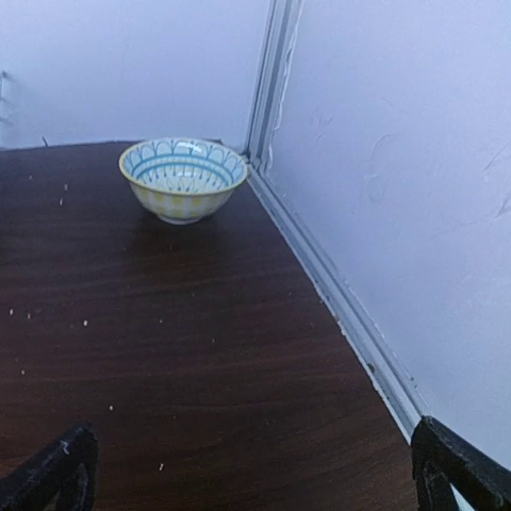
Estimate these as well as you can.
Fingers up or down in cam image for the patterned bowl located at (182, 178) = up
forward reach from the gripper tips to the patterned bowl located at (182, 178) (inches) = 12.5
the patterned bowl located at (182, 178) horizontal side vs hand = left
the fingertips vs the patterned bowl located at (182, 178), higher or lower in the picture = lower
